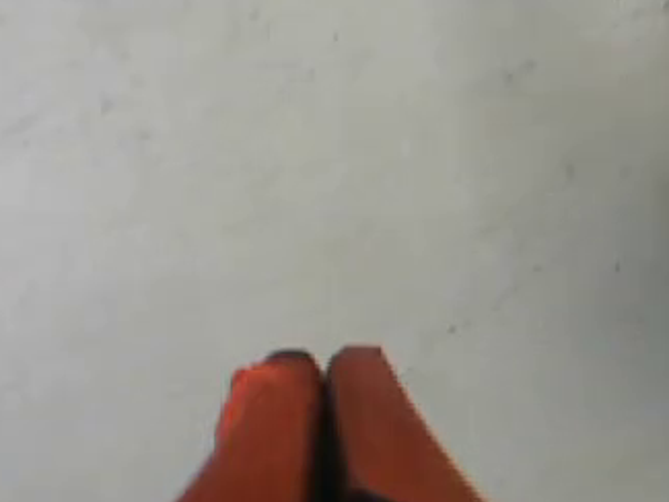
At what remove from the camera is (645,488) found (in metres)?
0.21

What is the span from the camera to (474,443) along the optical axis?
0.21 meters

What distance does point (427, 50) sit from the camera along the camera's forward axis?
19.5 cm

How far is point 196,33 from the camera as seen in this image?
0.20 meters

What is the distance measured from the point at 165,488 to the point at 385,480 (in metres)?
0.13

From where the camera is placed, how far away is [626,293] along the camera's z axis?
0.20 metres

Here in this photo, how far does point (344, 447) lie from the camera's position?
9.5 cm

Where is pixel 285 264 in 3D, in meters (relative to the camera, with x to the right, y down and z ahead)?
(-0.010, 0.003, 0.202)

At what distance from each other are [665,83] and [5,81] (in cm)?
12.9

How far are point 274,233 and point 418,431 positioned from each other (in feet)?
0.35

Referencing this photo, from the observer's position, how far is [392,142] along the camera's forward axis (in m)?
0.20

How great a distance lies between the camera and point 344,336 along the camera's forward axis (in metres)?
0.20

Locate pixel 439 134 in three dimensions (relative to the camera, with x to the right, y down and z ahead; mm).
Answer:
(21, -23, 198)

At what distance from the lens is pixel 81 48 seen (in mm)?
196

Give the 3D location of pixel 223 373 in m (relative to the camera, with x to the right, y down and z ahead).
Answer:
(-0.022, 0.024, 0.205)

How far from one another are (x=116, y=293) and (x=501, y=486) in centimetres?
8.6

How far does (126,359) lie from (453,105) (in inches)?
3.24

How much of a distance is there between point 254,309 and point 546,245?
0.194 feet
